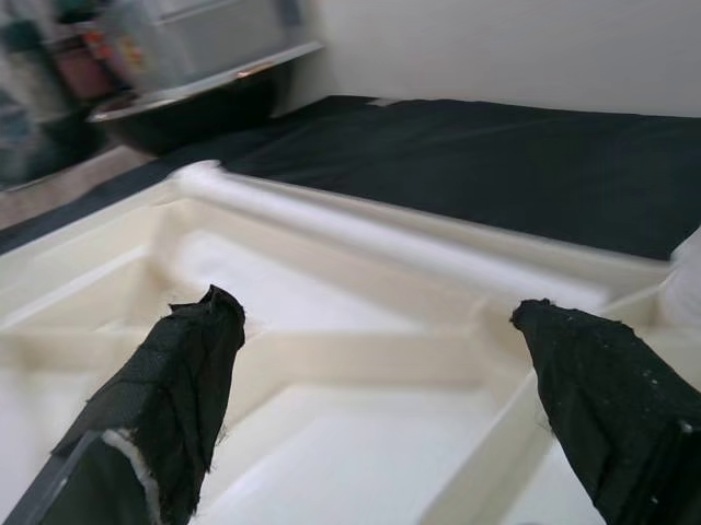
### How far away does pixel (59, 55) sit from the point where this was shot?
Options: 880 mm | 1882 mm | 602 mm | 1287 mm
880 mm

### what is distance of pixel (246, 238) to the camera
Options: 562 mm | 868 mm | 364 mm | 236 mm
364 mm

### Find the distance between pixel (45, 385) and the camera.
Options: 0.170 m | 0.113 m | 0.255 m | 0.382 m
0.255 m

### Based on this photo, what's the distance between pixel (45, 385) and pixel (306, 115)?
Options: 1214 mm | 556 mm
556 mm

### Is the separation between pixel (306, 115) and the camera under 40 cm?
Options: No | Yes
No

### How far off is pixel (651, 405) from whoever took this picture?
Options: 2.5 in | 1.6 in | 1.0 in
2.5 in

